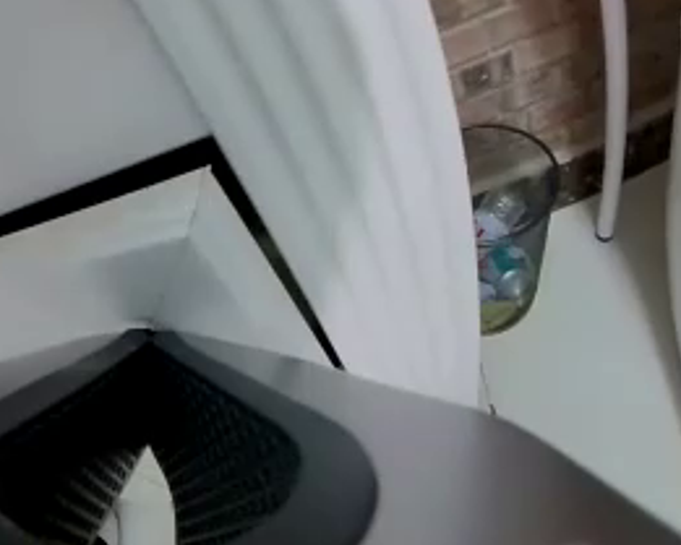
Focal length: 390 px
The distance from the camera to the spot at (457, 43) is 56.6 centimetres.
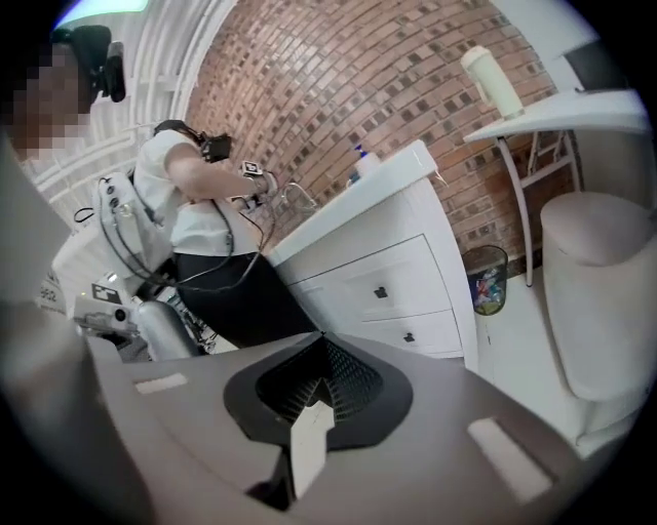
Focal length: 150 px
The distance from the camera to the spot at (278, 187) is 94.5 centimetres.
